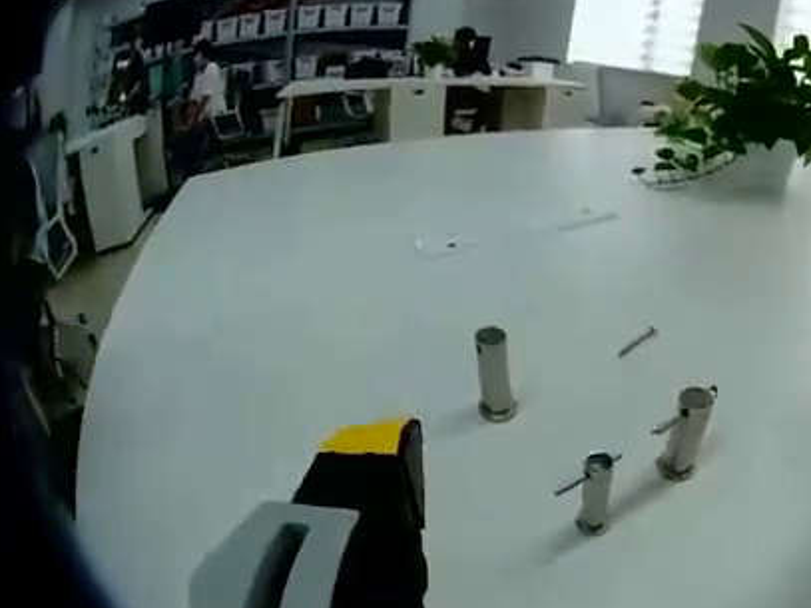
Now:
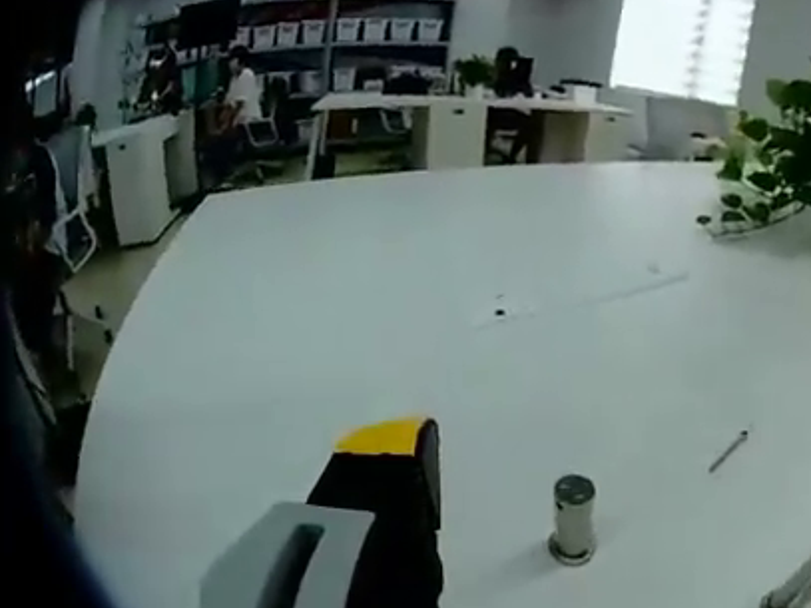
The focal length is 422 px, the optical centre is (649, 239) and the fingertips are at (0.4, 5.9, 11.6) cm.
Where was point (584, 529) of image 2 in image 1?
[503, 382]
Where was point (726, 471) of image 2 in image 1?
[634, 356]
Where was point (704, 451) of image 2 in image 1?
[616, 341]
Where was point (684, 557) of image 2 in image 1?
[591, 418]
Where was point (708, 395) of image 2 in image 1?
[624, 302]
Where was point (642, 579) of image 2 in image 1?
[555, 433]
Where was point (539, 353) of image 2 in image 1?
[478, 274]
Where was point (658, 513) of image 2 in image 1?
[572, 385]
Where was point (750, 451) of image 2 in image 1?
[657, 343]
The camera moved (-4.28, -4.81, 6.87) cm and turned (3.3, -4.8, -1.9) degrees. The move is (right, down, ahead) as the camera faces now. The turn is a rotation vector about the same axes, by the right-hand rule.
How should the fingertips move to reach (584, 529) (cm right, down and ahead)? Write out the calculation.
Match in image 1: (503, 382)
Lens distortion: too large to triangulate
Depth ≈ 17.5 cm
Right of the camera ≈ -3.3 cm
Down from the camera ≈ 14.6 cm
Offset = (right, down, depth) - fingertips = (-3.3, 14.6, 17.5) - (0.4, 5.9, 11.6) = (-3.7, 8.7, 5.9) cm
If I closed now, would that point be between the fingertips? no
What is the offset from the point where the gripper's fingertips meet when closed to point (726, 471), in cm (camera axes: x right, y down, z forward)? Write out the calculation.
Match in image 1: (634, 356)
Lens distortion: too large to triangulate
Depth ≈ 26.3 cm
Right of the camera ≈ 5.5 cm
Down from the camera ≈ 16.4 cm
Offset = (right, down, depth) - fingertips = (5.5, 16.4, 26.3) - (0.4, 5.9, 11.6) = (5.1, 10.5, 14.7) cm
If I closed now, would that point be between the fingertips? no
